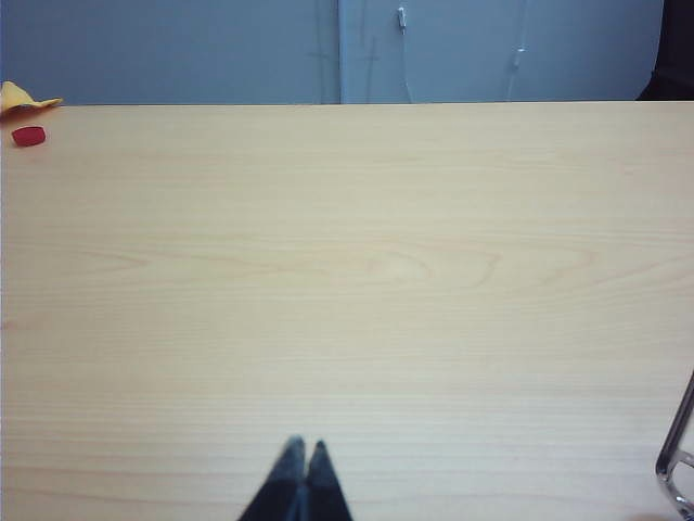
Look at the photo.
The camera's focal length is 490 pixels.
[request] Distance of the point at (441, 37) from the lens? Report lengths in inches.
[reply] 67.4
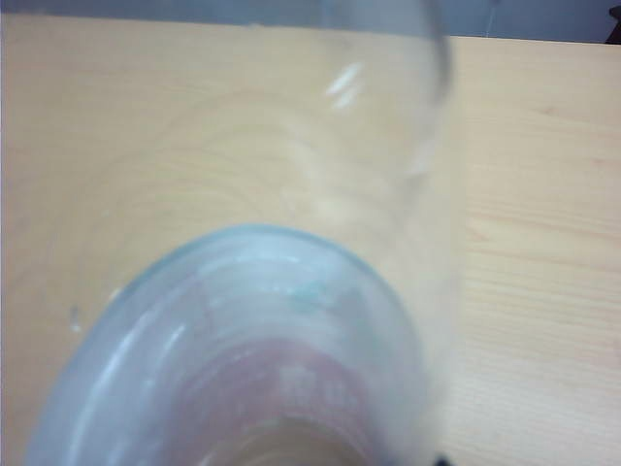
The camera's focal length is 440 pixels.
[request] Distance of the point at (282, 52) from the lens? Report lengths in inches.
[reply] 20.8
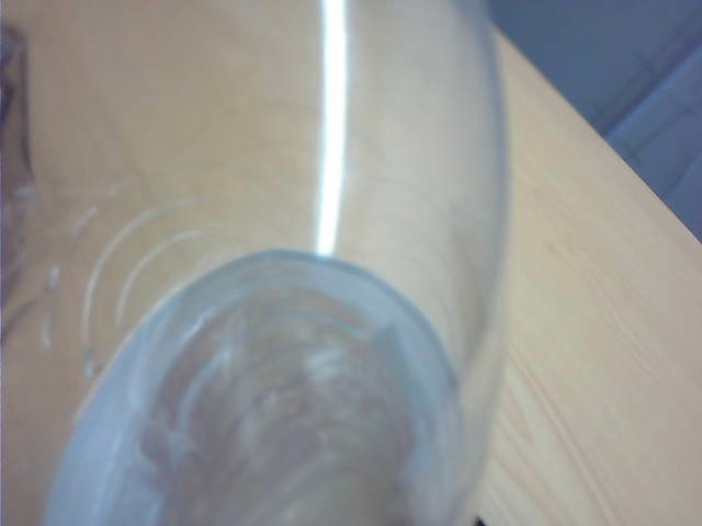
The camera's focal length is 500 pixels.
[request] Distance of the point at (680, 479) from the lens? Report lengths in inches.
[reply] 12.4
